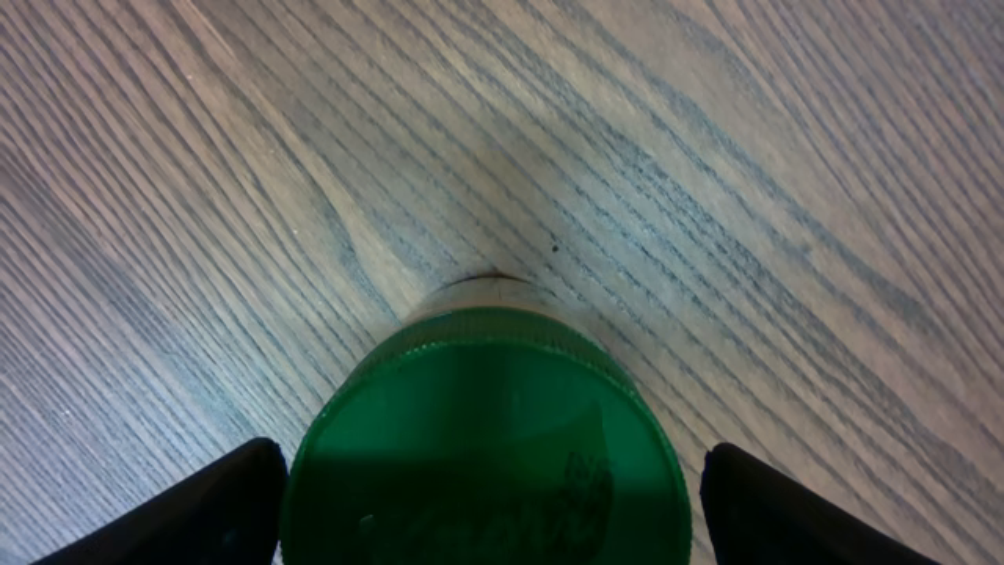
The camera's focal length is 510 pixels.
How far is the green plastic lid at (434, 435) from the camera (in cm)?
7.9
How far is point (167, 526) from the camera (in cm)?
6.3
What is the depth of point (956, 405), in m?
0.164
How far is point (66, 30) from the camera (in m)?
0.155
